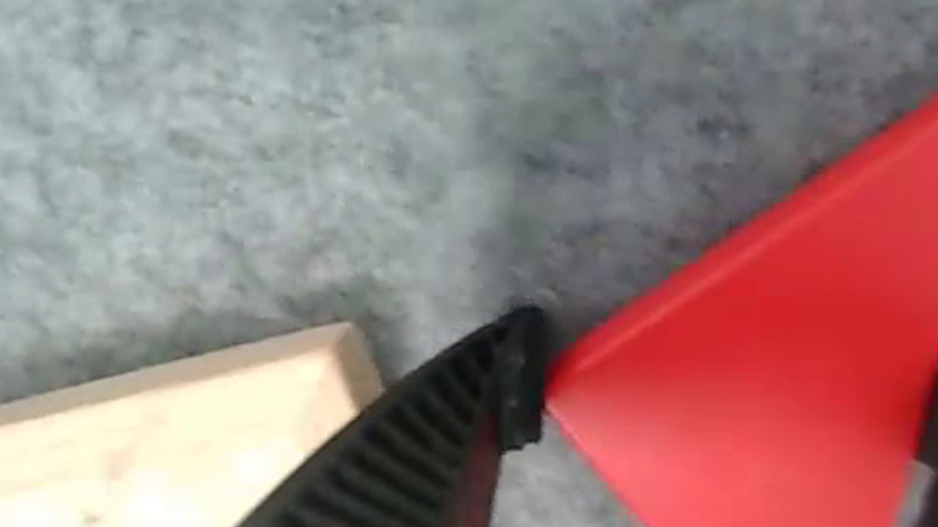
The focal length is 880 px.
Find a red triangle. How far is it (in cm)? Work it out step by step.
Pixel: (748, 401)
Opposite edges: (646, 295), (931, 379)
Apparent span = sqrt((931 - 646)^2 + (379 - 295)^2) = 297 px
True span ≈ 3.9 cm
Distance from the camera = focal length * true span / apparent span = 880 * 3.9 / 297 = 11.6 cm
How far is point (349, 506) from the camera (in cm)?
8.8
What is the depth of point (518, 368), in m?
0.109
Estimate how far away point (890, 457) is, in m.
0.121
